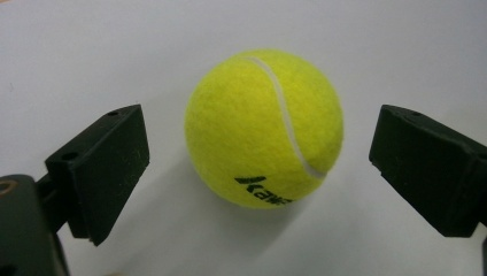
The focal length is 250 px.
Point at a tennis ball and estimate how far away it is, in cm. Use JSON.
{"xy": [264, 123], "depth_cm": 7.8}
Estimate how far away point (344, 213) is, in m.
0.13
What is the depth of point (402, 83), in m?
0.18
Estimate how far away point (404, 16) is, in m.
0.21
